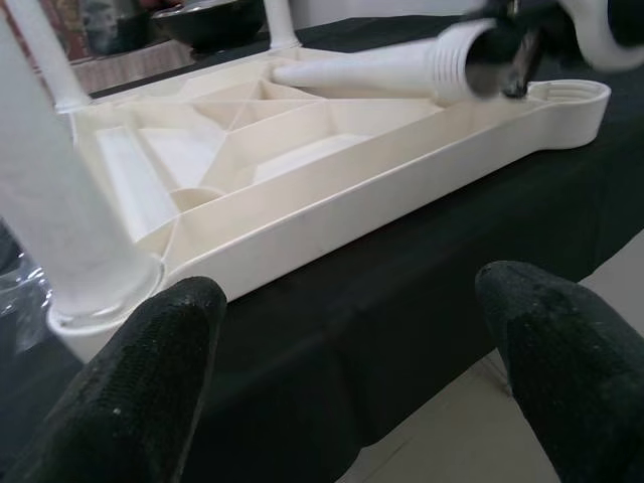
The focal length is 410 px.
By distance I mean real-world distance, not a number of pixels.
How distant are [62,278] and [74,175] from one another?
1.93 inches

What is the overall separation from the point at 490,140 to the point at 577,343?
24.9 centimetres

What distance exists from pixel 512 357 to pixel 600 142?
1.048 ft

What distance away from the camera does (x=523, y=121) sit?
0.291m

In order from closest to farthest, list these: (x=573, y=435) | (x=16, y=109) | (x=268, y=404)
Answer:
(x=573, y=435), (x=16, y=109), (x=268, y=404)

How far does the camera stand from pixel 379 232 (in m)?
0.266

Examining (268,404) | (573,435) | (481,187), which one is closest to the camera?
(573,435)

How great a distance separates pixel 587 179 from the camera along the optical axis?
0.302 m

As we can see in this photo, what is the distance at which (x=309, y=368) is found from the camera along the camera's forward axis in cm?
22.1

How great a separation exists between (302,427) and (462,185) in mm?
194

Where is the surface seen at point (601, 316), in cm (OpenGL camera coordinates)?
(4.7, -1.3, -6.8)

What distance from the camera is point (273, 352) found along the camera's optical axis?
214mm

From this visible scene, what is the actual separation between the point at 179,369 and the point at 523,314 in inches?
2.57

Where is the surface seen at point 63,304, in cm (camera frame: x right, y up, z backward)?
(-12.3, -3.0, -19.3)

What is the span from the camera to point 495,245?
10.64 inches

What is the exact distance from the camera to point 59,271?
0.599 feet

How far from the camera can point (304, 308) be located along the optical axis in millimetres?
231

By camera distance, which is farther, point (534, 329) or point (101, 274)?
point (101, 274)

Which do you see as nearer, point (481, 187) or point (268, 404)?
point (268, 404)

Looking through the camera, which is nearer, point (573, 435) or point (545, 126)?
point (573, 435)

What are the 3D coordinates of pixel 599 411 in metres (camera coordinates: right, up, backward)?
(0.042, -0.025, -0.061)

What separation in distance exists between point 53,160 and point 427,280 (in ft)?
0.650

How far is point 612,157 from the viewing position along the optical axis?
1.018 feet
